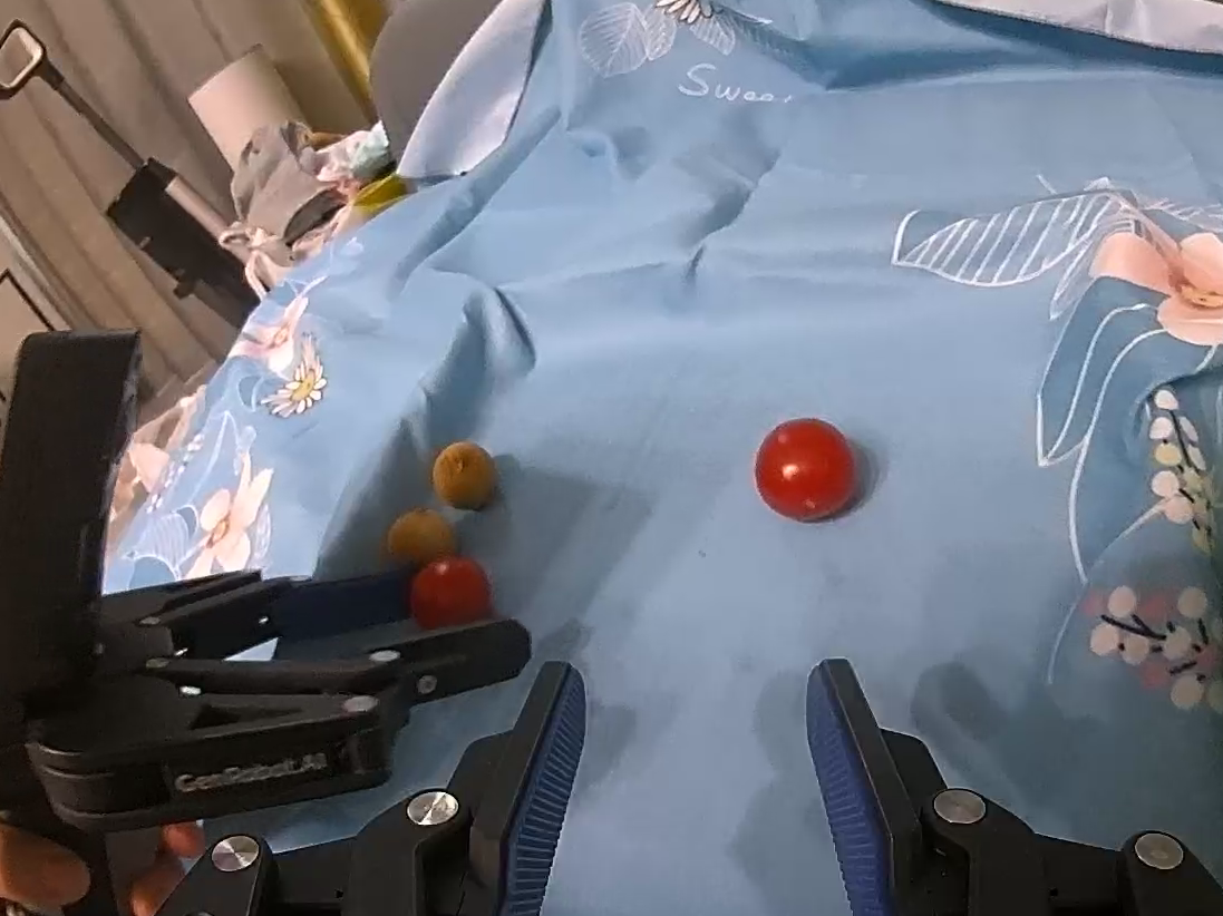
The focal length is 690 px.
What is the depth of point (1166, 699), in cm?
11.5
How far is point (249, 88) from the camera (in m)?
0.787
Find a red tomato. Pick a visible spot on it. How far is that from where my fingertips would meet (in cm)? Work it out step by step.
Where the fingertips would meet: at (707, 690), depth ≈ 12.9 cm
Red tomato: at (806, 474), depth ≈ 19.8 cm
Forward = object depth − fingertip depth = 19.8 − 12.9 = 6.9 cm
Right of the fingertips ≈ 3.0 cm
Down from the fingertips ≈ -4.4 cm
Total distance = √(forward² + right² + down²) = √(6.9² + 3.0² + (-4.4)²) = 8.7 cm
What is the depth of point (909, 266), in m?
0.245
